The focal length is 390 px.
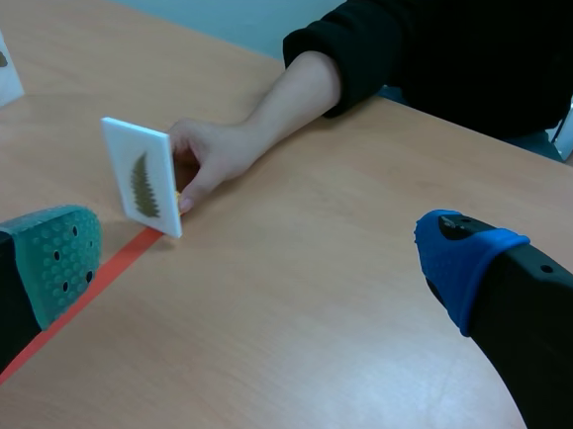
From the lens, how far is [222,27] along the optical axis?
41.42 inches

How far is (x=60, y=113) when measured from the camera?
0.51 meters

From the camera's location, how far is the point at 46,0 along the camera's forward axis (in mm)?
745

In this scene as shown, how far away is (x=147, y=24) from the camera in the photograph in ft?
2.35

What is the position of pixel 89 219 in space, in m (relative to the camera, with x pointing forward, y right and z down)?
(0.105, -0.053, 0.001)

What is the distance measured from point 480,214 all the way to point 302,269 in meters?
0.24

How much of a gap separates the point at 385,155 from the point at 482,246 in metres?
0.45

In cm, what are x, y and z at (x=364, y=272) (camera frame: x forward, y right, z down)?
(38.5, 7.8, 5.8)

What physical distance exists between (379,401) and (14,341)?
280mm

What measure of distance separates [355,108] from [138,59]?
357 millimetres

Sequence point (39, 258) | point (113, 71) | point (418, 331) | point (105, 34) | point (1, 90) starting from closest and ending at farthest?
point (39, 258) → point (418, 331) → point (1, 90) → point (113, 71) → point (105, 34)

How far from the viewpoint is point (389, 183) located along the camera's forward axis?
18.92 inches

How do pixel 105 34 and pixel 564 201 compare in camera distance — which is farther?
pixel 105 34

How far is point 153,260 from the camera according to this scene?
0.37 metres

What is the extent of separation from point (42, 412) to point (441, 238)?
306mm

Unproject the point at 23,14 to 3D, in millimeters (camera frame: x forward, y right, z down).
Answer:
(695, -471, -359)

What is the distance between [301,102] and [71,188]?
0.28 metres

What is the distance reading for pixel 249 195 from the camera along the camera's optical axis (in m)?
0.44

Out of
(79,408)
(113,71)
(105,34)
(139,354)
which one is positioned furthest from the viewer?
(105,34)

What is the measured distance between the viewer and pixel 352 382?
310 mm

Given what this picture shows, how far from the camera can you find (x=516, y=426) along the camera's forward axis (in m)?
0.30

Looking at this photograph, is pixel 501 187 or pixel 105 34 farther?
pixel 105 34

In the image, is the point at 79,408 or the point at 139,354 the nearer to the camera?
the point at 79,408
